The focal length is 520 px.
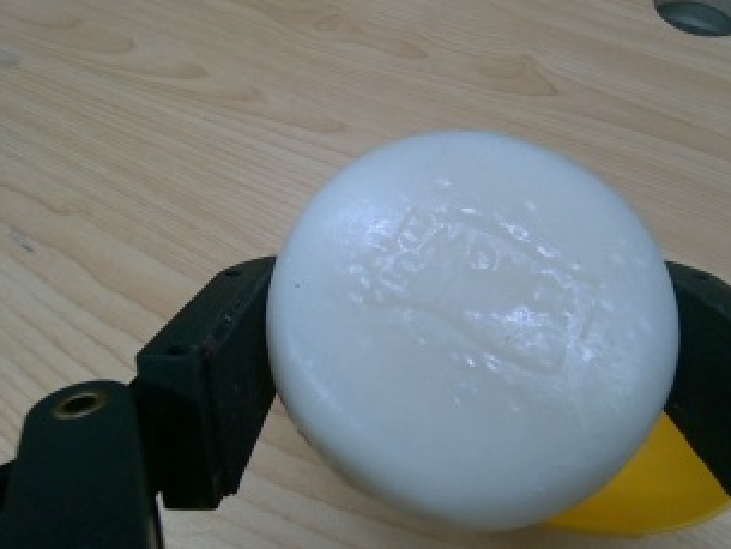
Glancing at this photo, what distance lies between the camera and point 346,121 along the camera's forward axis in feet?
0.81

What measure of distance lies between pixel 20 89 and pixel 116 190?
0.314 ft

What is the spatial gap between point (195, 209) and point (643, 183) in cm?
19.2

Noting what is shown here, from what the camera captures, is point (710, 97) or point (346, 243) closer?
point (346, 243)

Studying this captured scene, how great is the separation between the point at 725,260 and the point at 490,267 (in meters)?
0.17

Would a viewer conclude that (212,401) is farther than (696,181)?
No

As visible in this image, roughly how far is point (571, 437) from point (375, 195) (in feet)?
0.15

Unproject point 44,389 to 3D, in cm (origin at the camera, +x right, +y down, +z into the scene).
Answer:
(-11.9, 4.3, 20.6)

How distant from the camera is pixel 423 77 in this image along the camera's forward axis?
0.25 metres

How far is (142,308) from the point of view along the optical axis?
0.21 meters

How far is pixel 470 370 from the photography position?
72 mm

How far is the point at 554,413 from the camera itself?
0.07 meters

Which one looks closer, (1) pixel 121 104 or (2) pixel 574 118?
(2) pixel 574 118

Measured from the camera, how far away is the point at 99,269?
22.6 cm

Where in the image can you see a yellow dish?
(638,483)

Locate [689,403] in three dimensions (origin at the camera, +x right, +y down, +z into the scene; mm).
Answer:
(52, 21, 79)

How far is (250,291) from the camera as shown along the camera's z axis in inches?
3.41

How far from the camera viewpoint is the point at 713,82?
22.7cm

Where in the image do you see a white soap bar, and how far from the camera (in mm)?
[473,329], 73 mm
